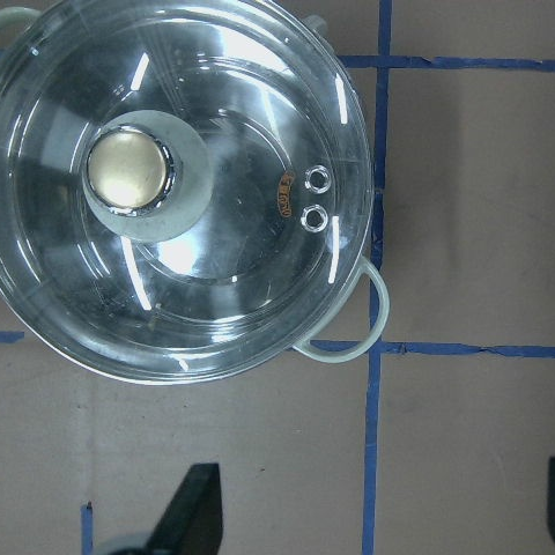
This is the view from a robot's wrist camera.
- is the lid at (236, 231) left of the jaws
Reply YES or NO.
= YES
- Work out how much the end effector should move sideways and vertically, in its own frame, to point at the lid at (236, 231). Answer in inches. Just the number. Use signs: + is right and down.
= [-3.7, -2.5]
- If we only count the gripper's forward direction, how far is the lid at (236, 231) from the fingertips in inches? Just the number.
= 10.4
